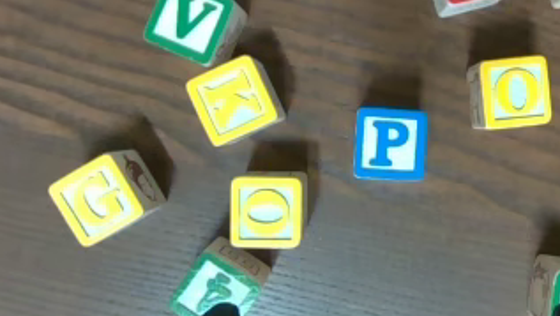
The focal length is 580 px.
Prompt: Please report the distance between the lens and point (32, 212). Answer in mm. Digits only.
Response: 294

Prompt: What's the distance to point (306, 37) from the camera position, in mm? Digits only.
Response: 272

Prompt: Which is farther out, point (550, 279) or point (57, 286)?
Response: point (57, 286)

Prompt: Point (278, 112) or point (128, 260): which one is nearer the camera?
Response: point (278, 112)

